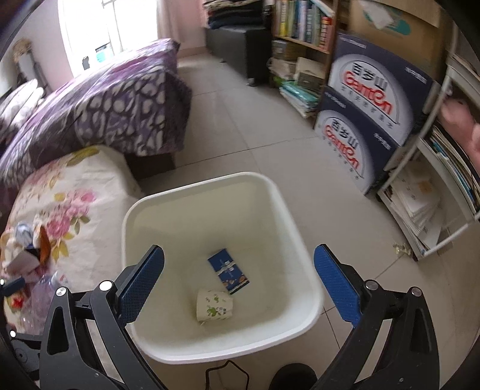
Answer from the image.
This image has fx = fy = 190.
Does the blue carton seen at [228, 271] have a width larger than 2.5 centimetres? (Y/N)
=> Y
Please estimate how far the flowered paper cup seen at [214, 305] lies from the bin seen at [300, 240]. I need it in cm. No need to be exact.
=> Around 27 centimetres
